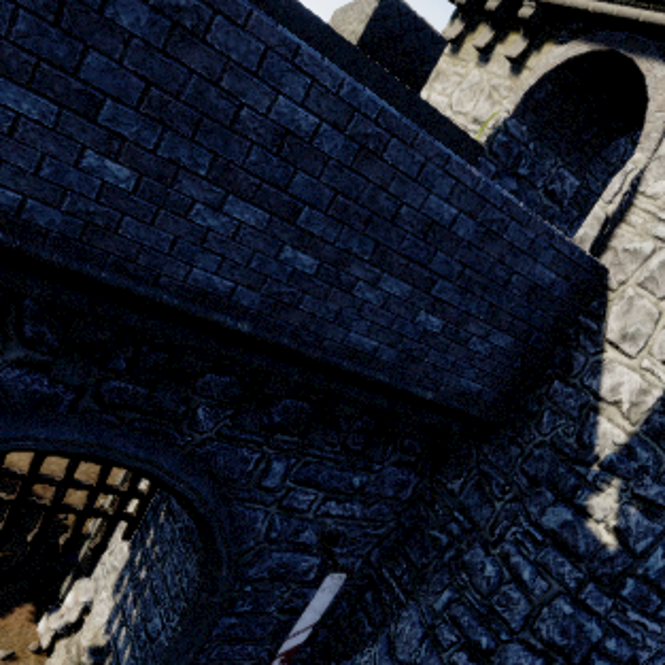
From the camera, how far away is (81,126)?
5883mm

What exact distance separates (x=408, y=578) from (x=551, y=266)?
16.8 ft

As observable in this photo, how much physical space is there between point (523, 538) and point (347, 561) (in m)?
3.08

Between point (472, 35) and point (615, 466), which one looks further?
point (472, 35)

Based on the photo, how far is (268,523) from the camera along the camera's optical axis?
364 inches

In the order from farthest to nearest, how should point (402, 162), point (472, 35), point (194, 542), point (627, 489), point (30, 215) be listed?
point (472, 35) > point (194, 542) > point (627, 489) > point (402, 162) > point (30, 215)

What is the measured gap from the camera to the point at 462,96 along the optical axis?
12.8 metres

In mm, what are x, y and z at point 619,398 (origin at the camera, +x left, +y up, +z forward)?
(-3628, -833, 8132)

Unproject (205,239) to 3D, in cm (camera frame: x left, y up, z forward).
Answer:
(112, 81, 664)

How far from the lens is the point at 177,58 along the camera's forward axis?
19.4 feet

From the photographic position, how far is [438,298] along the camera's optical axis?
7.99 meters

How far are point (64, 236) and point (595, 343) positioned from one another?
6277 millimetres

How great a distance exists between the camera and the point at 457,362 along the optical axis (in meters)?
8.57

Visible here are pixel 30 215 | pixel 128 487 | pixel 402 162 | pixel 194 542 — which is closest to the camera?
pixel 30 215

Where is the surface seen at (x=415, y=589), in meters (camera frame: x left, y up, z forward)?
(-1.27, -3.91, 9.81)

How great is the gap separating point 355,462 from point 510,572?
8.50ft

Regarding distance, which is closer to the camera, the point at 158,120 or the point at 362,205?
the point at 158,120

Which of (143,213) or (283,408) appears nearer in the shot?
(143,213)

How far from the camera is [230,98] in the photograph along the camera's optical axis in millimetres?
6193

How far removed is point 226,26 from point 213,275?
2089 mm

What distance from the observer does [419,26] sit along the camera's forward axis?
36.1ft

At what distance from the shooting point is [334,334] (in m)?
7.66

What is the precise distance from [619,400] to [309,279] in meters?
4.15
